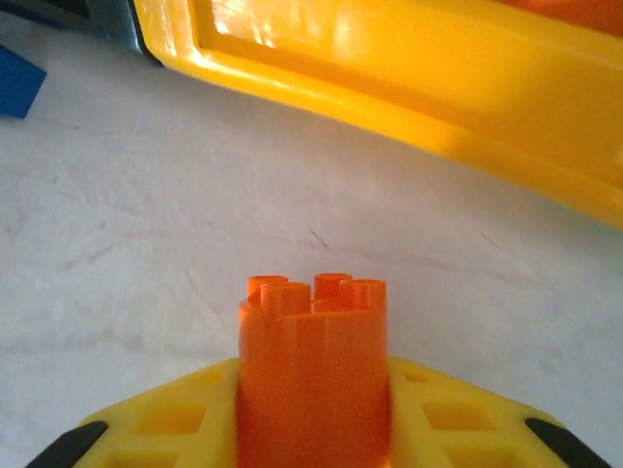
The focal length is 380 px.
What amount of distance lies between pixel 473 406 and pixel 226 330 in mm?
75

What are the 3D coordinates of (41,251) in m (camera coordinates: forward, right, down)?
(0.133, -0.093, 0.006)

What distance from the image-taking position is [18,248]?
13.5cm

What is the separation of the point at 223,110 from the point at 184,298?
0.200 ft

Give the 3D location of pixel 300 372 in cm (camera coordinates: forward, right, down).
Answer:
(7.1, -0.1, 2.6)

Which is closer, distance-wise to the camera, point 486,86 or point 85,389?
point 486,86

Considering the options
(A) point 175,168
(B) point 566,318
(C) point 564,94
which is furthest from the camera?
(A) point 175,168

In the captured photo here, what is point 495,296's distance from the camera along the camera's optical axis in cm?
10.3

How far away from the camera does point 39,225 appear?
0.134 meters

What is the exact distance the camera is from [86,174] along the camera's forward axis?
0.130 metres

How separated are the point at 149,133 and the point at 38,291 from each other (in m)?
0.068

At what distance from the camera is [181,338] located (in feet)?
0.399

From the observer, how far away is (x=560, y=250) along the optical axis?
0.100 meters

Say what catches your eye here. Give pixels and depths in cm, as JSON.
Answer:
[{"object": "yellow-orange open plastic bin", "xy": [408, 73], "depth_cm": 7.1}, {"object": "pale marbled table", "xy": [146, 224], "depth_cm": 12.5}, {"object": "small orange studded plastic brick", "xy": [311, 337], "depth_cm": 7.1}]

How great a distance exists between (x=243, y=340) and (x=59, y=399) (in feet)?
0.319

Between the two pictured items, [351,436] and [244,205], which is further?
[244,205]

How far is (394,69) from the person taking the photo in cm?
7.1

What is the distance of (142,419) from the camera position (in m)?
0.064
